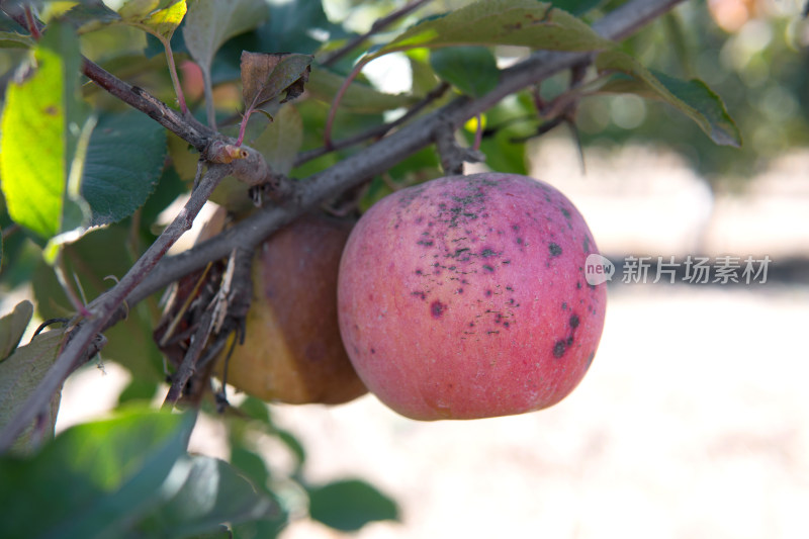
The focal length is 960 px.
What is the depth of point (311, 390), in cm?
33.9
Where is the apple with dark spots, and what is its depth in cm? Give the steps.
Pixel: (469, 298)
Opposite edges: (340, 315), (603, 286)
Size in the image = √((603 - 340)² + (315 - 286)²) = 265 px
Real size ≈ 7.9 cm
Depth = focal length × real size / size in the image = 960 × 7.9 / 265 = 28.6 cm
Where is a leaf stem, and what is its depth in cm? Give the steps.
Pixel: (174, 76)
Opposite edges: (164, 38), (185, 113)
Size in the image = √((185 - 164)² + (113 - 38)²) = 78 px
Real size ≈ 2.1 cm
Depth = focal length × real size / size in the image = 960 × 2.1 / 78 = 25.8 cm
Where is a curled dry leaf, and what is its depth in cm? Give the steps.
Pixel: (272, 77)
Opposite edges: (242, 86), (309, 66)
Size in the image = √((309 - 242)² + (86 - 66)²) = 70 px
Real size ≈ 1.9 cm
Depth = focal length × real size / size in the image = 960 × 1.9 / 70 = 26.1 cm
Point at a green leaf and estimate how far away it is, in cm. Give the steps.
Pixel: (676, 96)
Opposite edges: (599, 55), (740, 133)
Size in the image = √((740 - 599)² + (133 - 55)²) = 161 px
Real size ≈ 5.2 cm
Depth = focal length × real size / size in the image = 960 × 5.2 / 161 = 31.0 cm
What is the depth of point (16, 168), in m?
0.210
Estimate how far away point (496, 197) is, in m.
0.287
